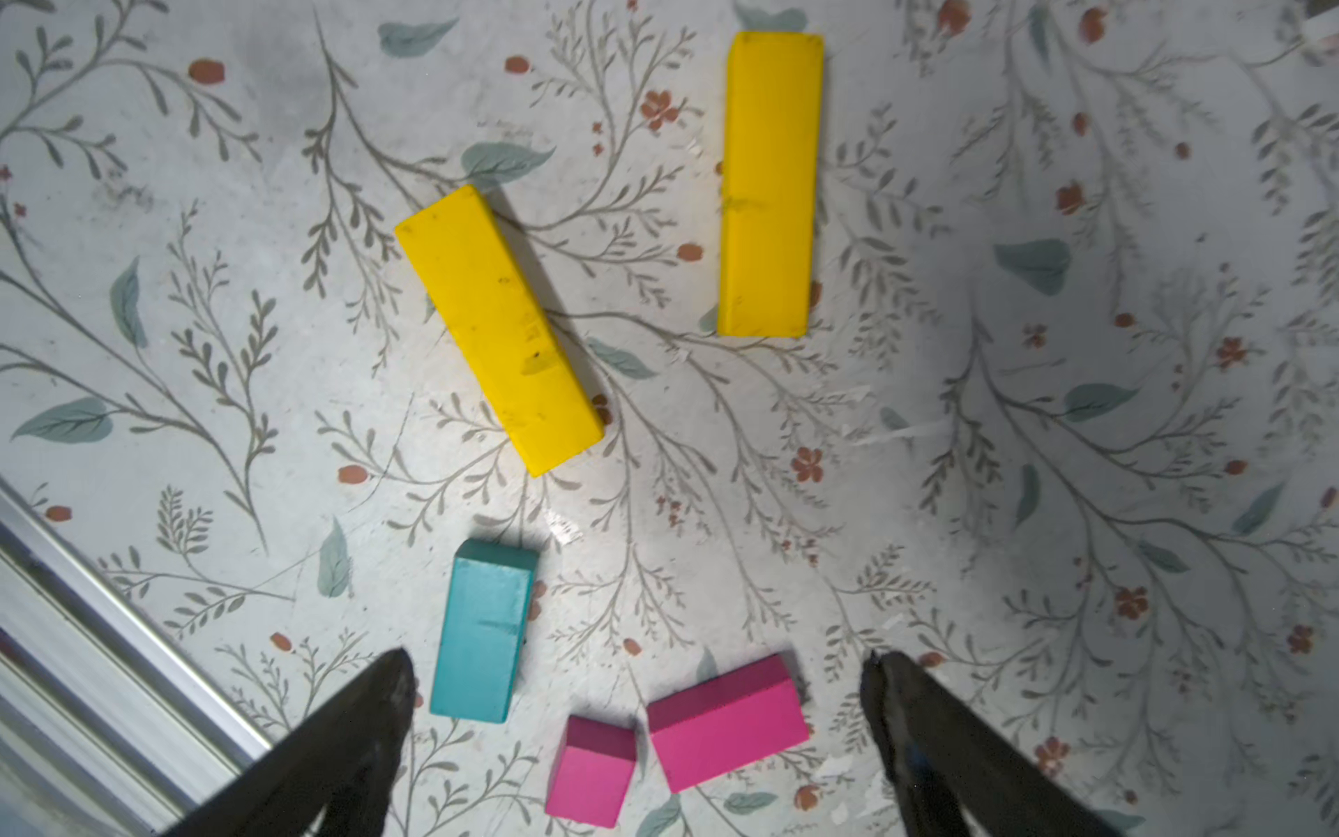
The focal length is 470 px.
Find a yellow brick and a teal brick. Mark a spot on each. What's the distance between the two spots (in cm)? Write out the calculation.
Yellow brick: at (453, 242), depth ~ 15.3 cm
Teal brick: at (495, 570), depth ~ 17.1 cm
Gap in the image plane ~ 10.6 cm
Depth gap = 17.1 - 15.3 = 1.8 cm
Distance = sqrt(gap in the image plane**2 + depth gap**2) = sqrt(10.6**2 + 1.8**2) = 10.8 cm
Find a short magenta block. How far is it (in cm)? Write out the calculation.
Location: (727, 722)
Opposite edges: (656, 751), (797, 695)
Size in pixels = sqrt((797 - 656)**2 + (751 - 695)**2) = 152 px
Actual size ~ 6.0 cm
Distance from the camera = focal length * actual size / size in pixels = 470 * 6.0 / 152 = 18.6 cm
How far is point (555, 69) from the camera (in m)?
0.16
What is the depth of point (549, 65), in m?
0.16
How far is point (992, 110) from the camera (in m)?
0.17
